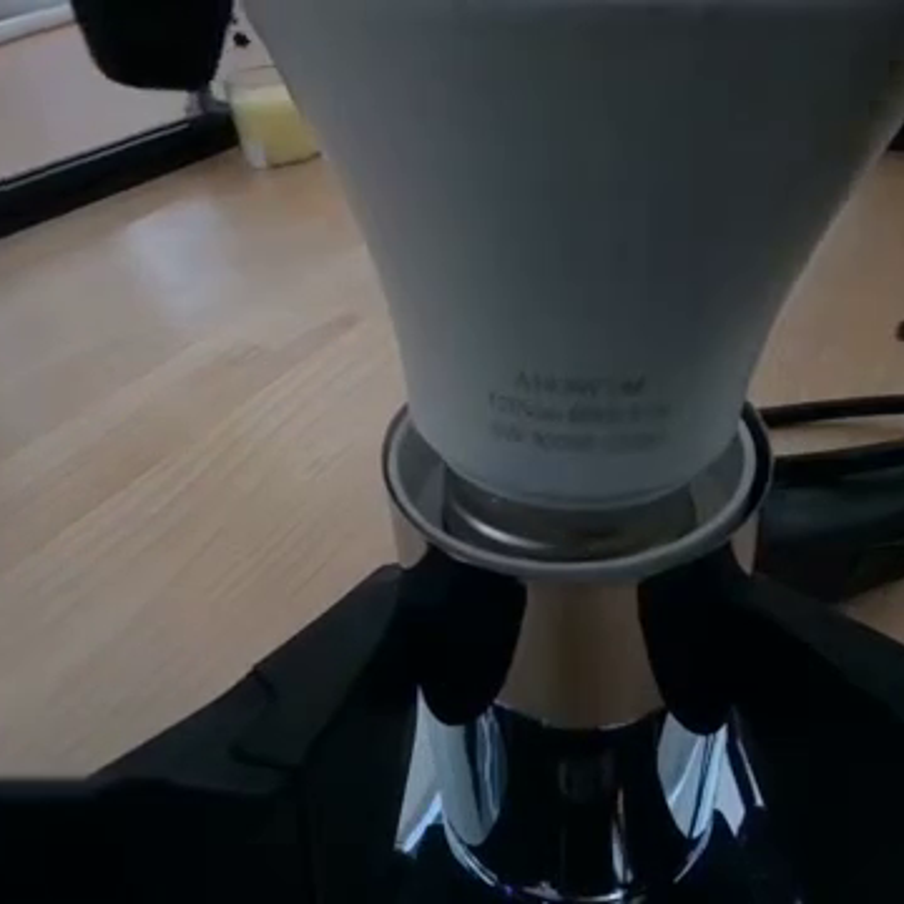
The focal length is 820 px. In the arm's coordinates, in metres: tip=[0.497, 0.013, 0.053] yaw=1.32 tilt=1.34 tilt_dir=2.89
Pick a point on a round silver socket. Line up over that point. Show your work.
Round silver socket: pixel (578, 558)
Going straight down, the gripper lands at: (554, 820)
Error right in the image ≈ -0.003 m
Error up in the image ≈ -0.021 m, after correcting for the viewing angle (in raw pixels, the point is above the landing spot)
Image right, in the arm's axes = (cos(yaw), sin(yaw)) = (cos(1.32), sin(1.32)) = (0.248, 0.969)
Image up, in the arm's axes = (-sin(yaw), cos(yaw)) = (-0.969, 0.248)
Move = error right × image right + error up × image up = -0.003 × (0.248, 0.969) + (-0.021) × (-0.969, 0.248) = (0.020, -0.008) m
Target = tip + move = (0.497, 0.013) + (0.020, -0.008) = (0.517, 0.005) m
Length of the move = √(0.020² + (-0.008)²) = 0.022 m
Lined up before the move (within 0.02 m)? 0.022 ≥ 0.02, so no
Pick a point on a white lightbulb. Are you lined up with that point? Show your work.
White lightbulb: pixel (561, 227)
Going straight down, the gripper lands at: (554, 820)
Error right in the image ≈ -0.006 m
Error up in the image ≈ -0.029 m, after correcting for the viewing angle (in raw pixels, the point is above the landing spot)
Image right, in the arm's axes = (cos(yaw), sin(yaw)) = (cos(1.32), sin(1.32)) = (0.248, 0.969)
Image up, in the arm's axes = (-sin(yaw), cos(yaw)) = (-0.969, 0.248)
Move = error right × image right + error up × image up = -0.006 × (0.248, 0.969) + (-0.029) × (-0.969, 0.248) = (0.027, -0.013) m
Target = tip + move = (0.497, 0.013) + (0.027, -0.013) = (0.524, 0.000) m
Length of the move = √(0.027² + (-0.013)²) = 0.030 m
Lined up (within 0.02 m)? 0.030 ≥ 0.02, so no
